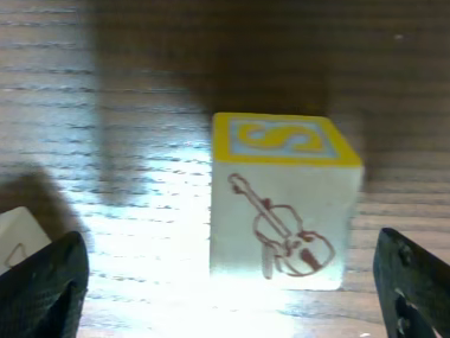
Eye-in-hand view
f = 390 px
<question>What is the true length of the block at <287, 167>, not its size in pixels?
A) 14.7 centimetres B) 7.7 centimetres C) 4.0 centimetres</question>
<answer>C</answer>
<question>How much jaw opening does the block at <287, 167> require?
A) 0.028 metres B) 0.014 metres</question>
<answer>A</answer>
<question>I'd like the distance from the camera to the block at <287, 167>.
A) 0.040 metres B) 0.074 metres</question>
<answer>B</answer>
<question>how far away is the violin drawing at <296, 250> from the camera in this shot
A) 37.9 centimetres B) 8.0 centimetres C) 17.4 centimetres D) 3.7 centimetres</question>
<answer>B</answer>
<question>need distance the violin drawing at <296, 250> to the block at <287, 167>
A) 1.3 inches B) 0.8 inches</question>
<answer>B</answer>
